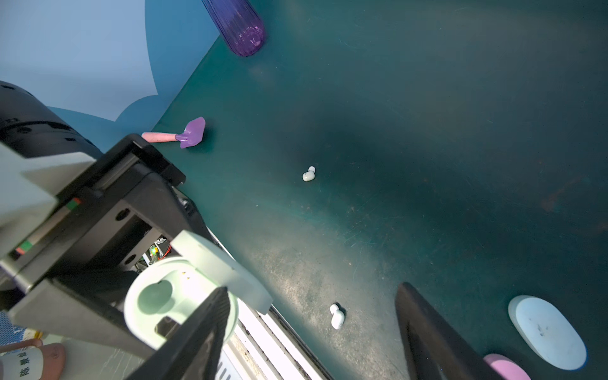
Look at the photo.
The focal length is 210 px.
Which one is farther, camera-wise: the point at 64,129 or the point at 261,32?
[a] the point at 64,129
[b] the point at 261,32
b
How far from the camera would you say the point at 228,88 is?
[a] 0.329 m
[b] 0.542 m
b
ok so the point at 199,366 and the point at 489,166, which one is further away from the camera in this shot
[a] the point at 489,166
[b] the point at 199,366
a
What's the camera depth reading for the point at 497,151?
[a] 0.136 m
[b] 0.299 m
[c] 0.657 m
b
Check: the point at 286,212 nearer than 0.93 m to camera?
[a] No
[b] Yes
b
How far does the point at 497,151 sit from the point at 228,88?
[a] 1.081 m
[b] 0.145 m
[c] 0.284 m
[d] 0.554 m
d
